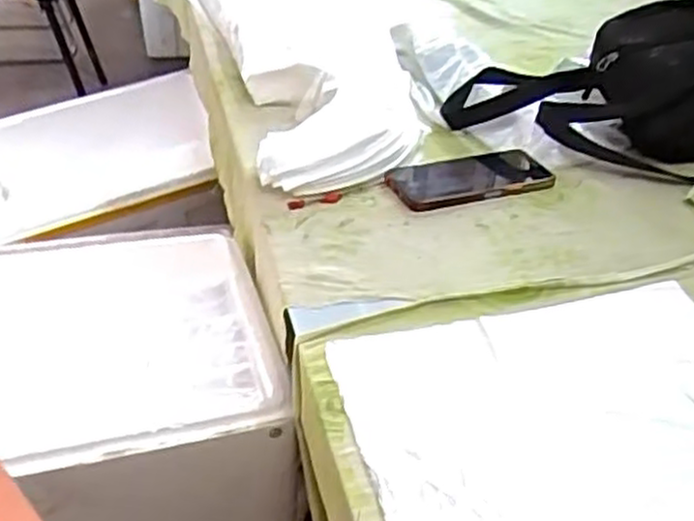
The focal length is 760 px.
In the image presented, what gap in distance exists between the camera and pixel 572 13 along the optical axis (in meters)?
1.395

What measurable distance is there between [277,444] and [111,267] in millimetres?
309

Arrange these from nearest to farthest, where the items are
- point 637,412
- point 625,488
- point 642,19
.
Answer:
point 625,488 < point 637,412 < point 642,19

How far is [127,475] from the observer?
1.903 ft

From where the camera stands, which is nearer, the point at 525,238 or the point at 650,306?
the point at 650,306

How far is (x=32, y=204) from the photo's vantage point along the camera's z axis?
1.908m

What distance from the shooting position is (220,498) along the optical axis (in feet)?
2.062

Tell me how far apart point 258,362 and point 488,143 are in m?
0.392

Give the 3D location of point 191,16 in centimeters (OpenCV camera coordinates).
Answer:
(-25.9, -40.7, 133.9)

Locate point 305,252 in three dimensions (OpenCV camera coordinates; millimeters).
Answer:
(-36, -7, 680)

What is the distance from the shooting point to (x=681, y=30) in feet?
2.871

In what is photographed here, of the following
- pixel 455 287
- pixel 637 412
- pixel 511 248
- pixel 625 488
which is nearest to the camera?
pixel 625 488

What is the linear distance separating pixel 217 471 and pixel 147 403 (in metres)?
0.158

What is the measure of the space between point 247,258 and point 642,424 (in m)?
0.440

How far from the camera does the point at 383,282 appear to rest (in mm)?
633

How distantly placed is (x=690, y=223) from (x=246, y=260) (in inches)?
17.18

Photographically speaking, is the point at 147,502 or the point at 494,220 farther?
the point at 494,220

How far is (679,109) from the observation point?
80.1 cm

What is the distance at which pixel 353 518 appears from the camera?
433 mm

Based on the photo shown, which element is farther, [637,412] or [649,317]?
[649,317]

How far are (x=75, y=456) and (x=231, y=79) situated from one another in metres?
0.608

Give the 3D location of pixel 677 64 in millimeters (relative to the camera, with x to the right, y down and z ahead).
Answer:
(362, -215, 824)

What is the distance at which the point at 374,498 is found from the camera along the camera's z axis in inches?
17.57
